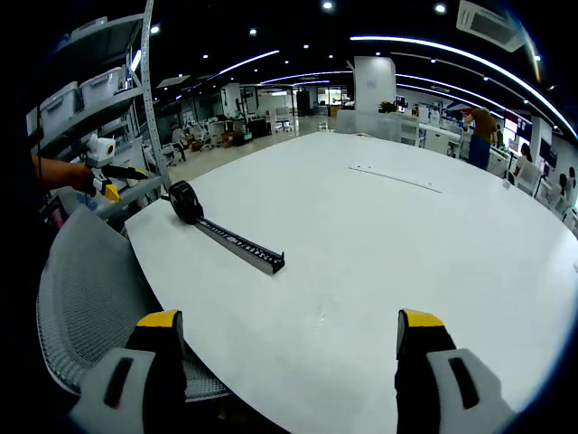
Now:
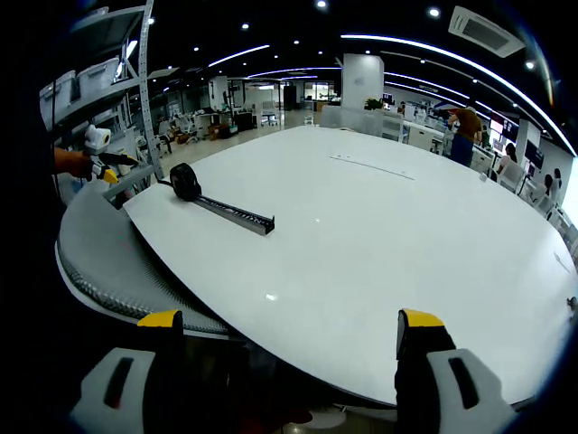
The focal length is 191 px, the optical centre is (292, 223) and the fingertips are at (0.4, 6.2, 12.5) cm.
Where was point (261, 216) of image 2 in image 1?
[268, 250]
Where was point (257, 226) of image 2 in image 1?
[264, 263]
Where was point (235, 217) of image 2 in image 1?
[238, 248]
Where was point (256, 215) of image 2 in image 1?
[262, 248]
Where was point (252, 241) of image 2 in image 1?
[257, 281]
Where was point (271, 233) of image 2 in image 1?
[280, 272]
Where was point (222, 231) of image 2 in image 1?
[224, 264]
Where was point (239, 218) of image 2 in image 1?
[243, 250]
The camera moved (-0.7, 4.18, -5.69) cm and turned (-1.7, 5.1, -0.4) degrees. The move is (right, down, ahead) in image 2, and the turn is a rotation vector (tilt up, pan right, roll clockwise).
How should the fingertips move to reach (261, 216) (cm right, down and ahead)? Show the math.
Same point in image 1: (268, 250)
Lens distortion: small
Without the rotation = (268, 250) rotated by (1.7, -5.1, 0.4) degrees = (250, 244)
Shift in y = 244 - 216 = 28 px
Pixels from centre = 244 - 223 = 21 px
Depth = (focal length × move down - pixels from centre × move ahead) / shift = (191 × 4.18 - 21 × (-5.69)) / 28 = (798.38 - (-119.49)) / 28 = 917.87 / 28 = 32.8 cm
Right of the camera = (x - centre x) × depth / focal length = (261 - 292) × 32.8 / 191 = -5.3 cm
Down from the camera = (y - centre y) × depth / focal length = (216 - 223) × 32.8 / 191 = -1.2 cm
From the fingertips = (right, down, depth) - fingertips = (-5.3, -1.2, 32.8) - (0.4, 6.2, 12.5) = (-5.7, -7.4, 20.3) cm
Is that point where the fingertips would close? no
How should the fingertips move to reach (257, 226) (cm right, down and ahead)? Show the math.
Same point in image 1: (264, 263)
Lens distortion: small
Without the rotation = (264, 263) rotated by (1.7, -5.1, 0.4) degrees = (246, 257)
Shift in y = 257 - 226 = 31 px
Pixels from centre = 257 - 223 = 34 px
Depth = (focal length × move down - pixels from centre × move ahead) / shift = (191 × 4.18 - 34 × (-5.69)) / 31 = (798.38 - (-193.46)) / 31 = 991.84 / 31 = 32.0 cm
Right of the camera = (x - centre x) × depth / focal length = (257 - 292) × 32.0 / 191 = -5.9 cm
Down from the camera = (y - centre y) × depth / focal length = (226 - 223) × 32.0 / 191 = 0.5 cm
From the fingertips = (right, down, depth) - fingertips = (-5.9, 0.5, 32.0) - (0.4, 6.2, 12.5) = (-6.3, -5.7, 19.5) cm
Is that point where the fingertips would close? no
